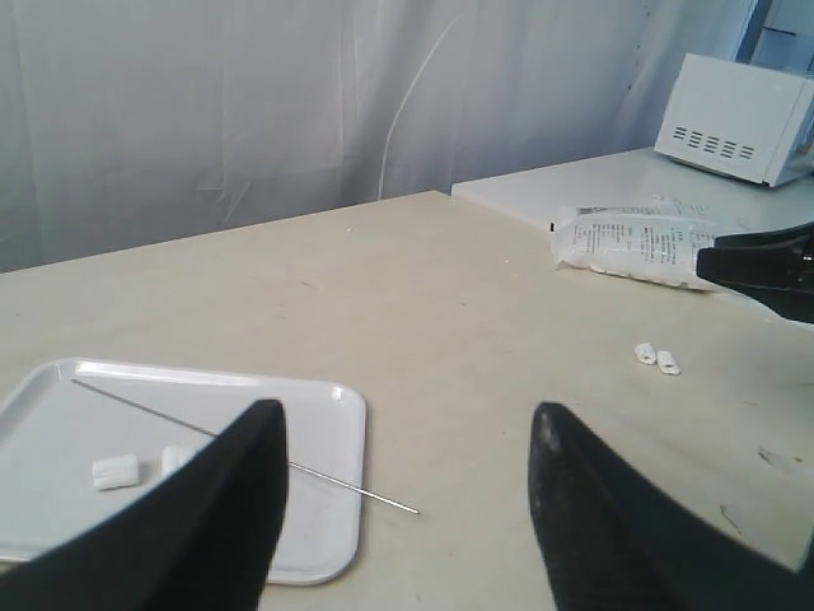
Is the tray seen at (57, 425) leftward or rightward of the gripper? Answer: left
would 56 cm of forward travel leave the gripper short of the tray seen at (57, 425) Answer: no
